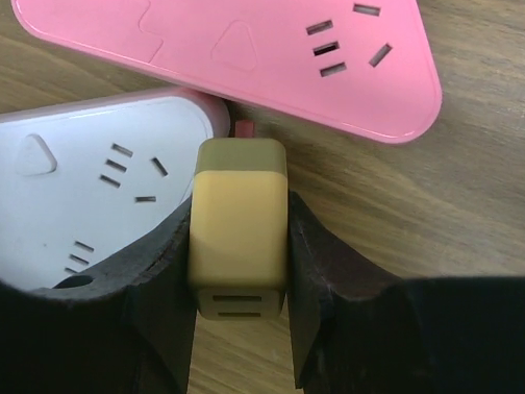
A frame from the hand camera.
> Is a small rightward camera yaw a good way to centre the white triangular power strip at (49, 199)?
no
> Which way would a fan aimed from the white triangular power strip at (49, 199) at the yellow plug push the air, left or right as seen by the camera?
right
